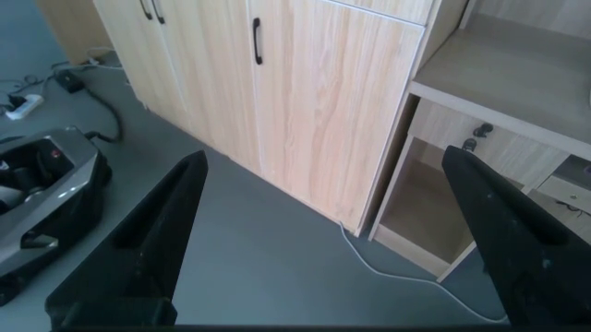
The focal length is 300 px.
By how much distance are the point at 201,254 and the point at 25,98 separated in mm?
1148

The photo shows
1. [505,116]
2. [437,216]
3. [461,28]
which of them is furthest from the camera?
[437,216]

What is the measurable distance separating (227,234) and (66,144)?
61.8 cm

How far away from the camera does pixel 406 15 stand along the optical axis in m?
0.530

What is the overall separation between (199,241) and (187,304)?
0.205 m

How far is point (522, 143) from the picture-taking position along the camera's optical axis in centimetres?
56.1

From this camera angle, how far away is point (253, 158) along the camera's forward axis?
108.5 cm

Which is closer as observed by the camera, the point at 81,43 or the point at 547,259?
the point at 547,259

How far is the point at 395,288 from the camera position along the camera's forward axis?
959mm

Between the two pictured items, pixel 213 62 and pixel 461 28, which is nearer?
pixel 461 28

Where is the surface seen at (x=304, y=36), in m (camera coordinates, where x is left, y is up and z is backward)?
(-0.021, 0.307, -0.669)

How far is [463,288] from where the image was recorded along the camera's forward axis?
37.84 inches

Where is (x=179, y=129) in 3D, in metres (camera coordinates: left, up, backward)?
(0.501, 0.194, -1.312)

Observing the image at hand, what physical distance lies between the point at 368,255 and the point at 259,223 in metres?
0.391

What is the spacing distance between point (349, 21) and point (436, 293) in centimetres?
83.7

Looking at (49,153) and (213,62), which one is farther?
(49,153)

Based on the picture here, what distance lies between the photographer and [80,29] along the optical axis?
1489 millimetres

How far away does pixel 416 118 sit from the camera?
65.2 centimetres

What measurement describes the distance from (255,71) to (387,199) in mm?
514

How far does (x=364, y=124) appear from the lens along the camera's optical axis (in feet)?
2.375

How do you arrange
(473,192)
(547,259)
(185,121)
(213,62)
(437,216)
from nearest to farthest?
(547,259) → (473,192) → (213,62) → (437,216) → (185,121)

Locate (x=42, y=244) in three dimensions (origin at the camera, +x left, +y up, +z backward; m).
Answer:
(0.769, -0.215, -0.923)

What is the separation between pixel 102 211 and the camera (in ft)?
3.515
